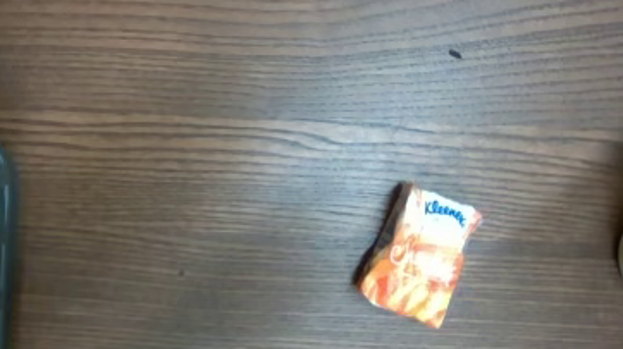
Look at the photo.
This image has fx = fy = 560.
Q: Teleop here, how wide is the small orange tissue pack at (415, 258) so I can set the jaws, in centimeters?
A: The breadth of the small orange tissue pack at (415, 258) is about 5 cm.
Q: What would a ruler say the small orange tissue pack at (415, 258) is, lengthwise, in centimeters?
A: Tip to tip, the small orange tissue pack at (415, 258) measures about 7 cm.
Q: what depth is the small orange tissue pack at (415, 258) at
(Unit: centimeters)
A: The image puts the small orange tissue pack at (415, 258) at a depth of 32 cm.
